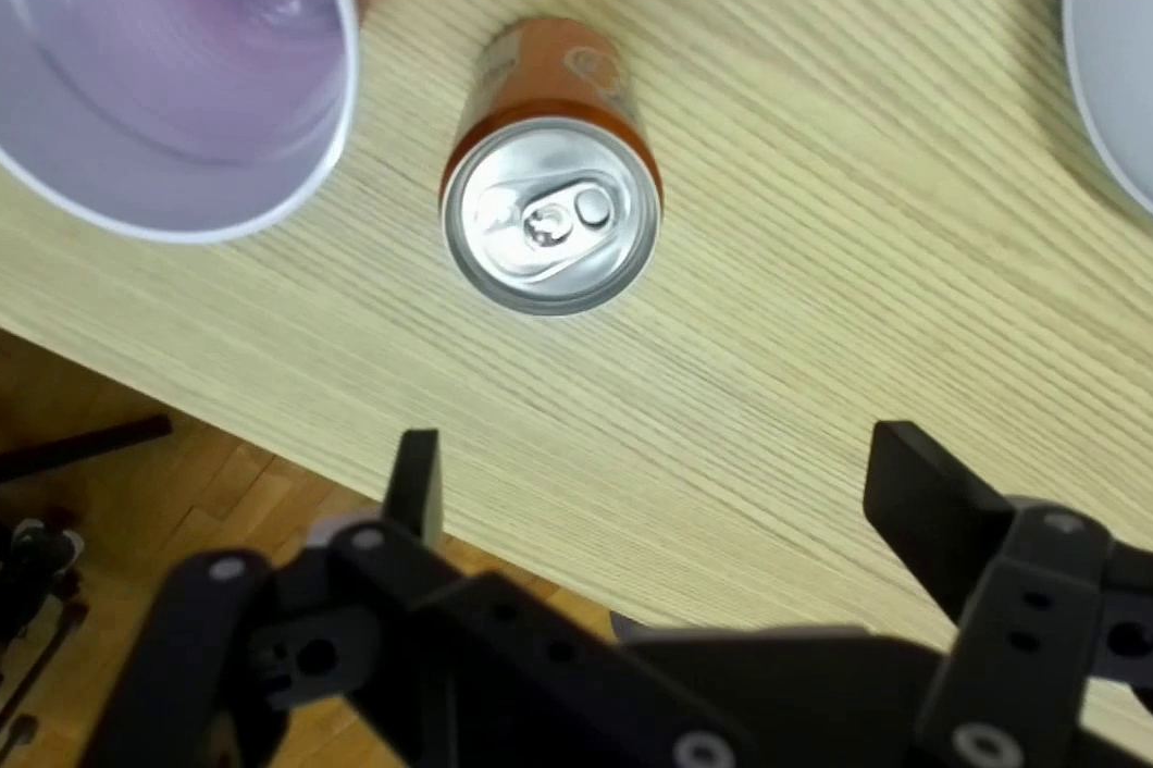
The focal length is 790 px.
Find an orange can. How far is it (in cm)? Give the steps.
Pixel: (554, 182)
Edge pixels: (456, 136), (661, 203)
Span in the image = √((661 - 456)² + (203 - 136)²) = 216 px
Real span ≈ 5.2 cm
Depth = focal length × real span / span in the image = 790 × 5.2 / 216 = 19.0 cm
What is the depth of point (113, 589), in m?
1.58
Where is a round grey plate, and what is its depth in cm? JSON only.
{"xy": [1129, 21], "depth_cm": 24.9}
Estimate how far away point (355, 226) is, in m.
0.31
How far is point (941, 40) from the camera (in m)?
0.26
